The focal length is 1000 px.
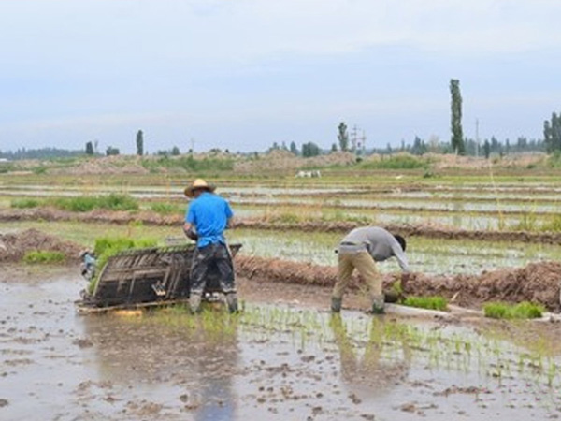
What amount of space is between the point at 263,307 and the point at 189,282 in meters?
0.86

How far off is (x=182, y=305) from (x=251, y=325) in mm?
1496

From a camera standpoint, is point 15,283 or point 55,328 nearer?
point 55,328

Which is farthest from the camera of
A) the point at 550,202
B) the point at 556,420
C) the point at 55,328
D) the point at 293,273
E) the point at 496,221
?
the point at 550,202

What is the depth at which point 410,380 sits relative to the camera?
22.6 feet

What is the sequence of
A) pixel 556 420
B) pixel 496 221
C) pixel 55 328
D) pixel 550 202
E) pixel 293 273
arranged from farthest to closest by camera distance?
pixel 550 202, pixel 496 221, pixel 293 273, pixel 55 328, pixel 556 420

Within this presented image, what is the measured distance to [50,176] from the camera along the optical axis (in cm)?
5972

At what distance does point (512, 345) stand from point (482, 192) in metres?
22.3

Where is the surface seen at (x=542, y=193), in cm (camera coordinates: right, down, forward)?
(730, -48, 2770)

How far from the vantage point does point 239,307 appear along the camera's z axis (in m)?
10.5

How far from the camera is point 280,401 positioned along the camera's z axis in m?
6.39

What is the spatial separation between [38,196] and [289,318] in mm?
25651

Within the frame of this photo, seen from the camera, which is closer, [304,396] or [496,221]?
[304,396]

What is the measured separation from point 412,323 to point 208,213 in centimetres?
229

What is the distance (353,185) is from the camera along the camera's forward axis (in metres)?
35.9

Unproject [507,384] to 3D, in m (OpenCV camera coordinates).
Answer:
(1.51, 1.16, 6.63)

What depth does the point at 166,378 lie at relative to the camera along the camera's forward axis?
718cm

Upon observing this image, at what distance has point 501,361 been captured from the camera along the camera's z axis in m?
7.35

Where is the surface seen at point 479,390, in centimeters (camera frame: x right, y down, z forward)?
(130, 118, 651)

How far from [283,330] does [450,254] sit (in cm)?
608

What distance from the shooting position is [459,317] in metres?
9.28

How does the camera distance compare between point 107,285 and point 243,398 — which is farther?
point 107,285

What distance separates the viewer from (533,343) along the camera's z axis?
8.00m
